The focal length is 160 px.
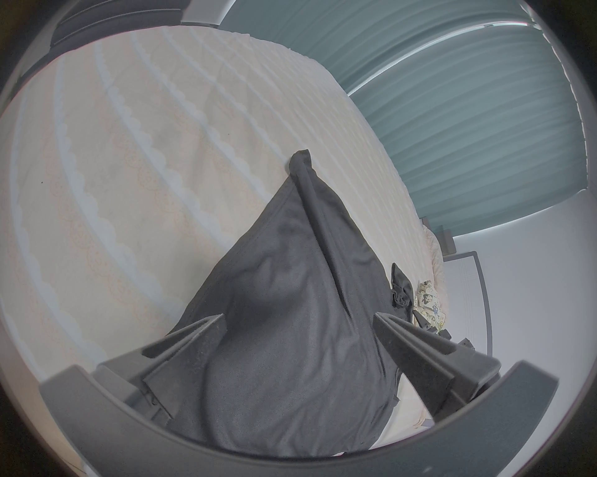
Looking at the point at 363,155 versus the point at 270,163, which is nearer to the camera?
the point at 270,163

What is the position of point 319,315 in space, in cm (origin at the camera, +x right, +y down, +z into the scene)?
(2.8, 10.0, 19.6)

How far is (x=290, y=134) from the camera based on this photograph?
261mm

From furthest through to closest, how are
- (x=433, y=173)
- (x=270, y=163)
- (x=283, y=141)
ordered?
(x=433, y=173), (x=283, y=141), (x=270, y=163)

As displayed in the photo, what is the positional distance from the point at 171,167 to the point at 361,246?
310 millimetres

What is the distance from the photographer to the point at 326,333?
196 millimetres

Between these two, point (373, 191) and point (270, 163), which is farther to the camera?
point (373, 191)

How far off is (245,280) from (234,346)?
62 mm

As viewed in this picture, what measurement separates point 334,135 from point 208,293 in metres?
0.467

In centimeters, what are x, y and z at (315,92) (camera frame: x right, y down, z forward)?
(5.7, -49.3, 42.5)

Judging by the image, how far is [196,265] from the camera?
126mm

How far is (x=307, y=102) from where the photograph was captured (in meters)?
0.354

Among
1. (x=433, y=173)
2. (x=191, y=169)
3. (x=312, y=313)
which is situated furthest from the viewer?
(x=433, y=173)

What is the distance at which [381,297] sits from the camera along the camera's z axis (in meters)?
0.308

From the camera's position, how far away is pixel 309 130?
1.018ft

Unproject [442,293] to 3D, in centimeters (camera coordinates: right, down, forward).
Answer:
(99.0, 38.2, 83.8)

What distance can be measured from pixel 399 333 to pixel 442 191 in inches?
70.90

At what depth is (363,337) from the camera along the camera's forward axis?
0.248 m

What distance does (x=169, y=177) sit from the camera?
4.82 inches

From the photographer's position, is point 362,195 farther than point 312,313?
Yes

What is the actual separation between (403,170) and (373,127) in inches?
18.32

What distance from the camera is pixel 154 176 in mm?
113

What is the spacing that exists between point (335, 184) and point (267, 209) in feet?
0.609
